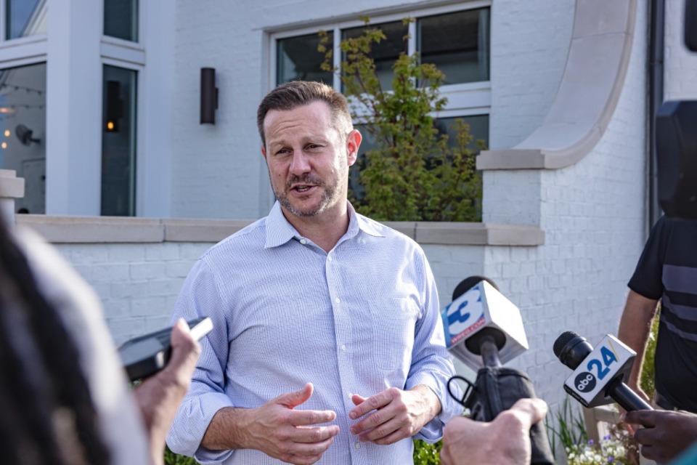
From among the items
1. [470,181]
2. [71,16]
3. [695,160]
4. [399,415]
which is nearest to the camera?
[695,160]

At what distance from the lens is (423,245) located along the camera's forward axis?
5082mm

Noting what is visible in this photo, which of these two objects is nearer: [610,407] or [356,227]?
[356,227]

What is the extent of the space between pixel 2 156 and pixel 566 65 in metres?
6.81

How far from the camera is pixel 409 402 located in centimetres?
220

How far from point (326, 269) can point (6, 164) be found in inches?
322

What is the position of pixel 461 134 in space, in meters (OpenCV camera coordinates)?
(1.07, -0.92, 7.20)

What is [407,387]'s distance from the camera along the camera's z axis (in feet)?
7.96

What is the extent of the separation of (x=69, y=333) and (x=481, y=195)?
6.39 meters

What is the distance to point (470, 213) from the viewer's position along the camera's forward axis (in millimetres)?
6645

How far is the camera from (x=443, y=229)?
4984 millimetres

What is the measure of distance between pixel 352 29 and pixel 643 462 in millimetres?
6355

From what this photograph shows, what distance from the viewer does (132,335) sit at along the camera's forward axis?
4914mm

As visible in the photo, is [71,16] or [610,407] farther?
[71,16]

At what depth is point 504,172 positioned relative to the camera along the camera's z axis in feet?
18.1

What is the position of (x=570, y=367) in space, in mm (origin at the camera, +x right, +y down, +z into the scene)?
(530, 322, 1817)

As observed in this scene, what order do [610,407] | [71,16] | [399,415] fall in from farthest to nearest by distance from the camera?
[71,16] > [610,407] > [399,415]

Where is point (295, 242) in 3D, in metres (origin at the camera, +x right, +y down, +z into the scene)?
(-0.17, 0.03, 2.43)

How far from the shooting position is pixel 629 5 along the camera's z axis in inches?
254

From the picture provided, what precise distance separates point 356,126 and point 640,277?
483 cm

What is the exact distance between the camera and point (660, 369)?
305cm

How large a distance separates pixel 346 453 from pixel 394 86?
5.10m
